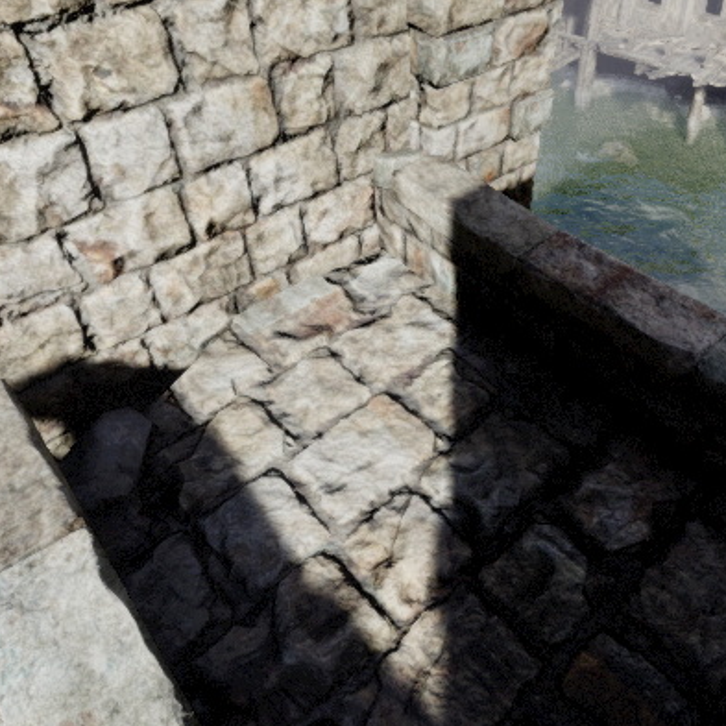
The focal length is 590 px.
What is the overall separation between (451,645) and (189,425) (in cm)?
205

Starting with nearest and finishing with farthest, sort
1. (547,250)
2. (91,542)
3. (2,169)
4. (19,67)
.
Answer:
(91,542) < (19,67) < (2,169) < (547,250)

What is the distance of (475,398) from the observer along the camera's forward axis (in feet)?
12.6

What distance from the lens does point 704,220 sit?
17.6 metres

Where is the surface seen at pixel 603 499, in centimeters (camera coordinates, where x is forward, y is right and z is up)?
(327, 138, -77)

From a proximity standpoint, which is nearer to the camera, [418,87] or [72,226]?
[72,226]

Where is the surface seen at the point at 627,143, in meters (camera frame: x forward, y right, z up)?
(20.71, 9.86, 8.17)

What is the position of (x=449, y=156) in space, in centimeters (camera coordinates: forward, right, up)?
(448, 69, 161)

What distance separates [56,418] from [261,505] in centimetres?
164

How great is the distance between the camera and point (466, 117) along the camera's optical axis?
14.2 feet

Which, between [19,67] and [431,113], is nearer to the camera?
[19,67]

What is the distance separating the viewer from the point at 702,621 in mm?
2797

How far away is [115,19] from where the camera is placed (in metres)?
2.92

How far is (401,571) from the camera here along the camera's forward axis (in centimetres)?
311

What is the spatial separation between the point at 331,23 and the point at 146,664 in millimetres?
3457

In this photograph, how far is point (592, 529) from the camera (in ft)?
10.4

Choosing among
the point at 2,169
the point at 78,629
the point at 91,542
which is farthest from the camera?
the point at 2,169

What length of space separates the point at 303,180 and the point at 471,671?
3180mm

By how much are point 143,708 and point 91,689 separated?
19 cm

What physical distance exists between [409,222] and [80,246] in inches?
87.1

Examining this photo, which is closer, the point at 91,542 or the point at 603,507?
the point at 91,542

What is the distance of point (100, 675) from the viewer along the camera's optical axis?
2.21 meters

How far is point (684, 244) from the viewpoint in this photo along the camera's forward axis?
16.8m
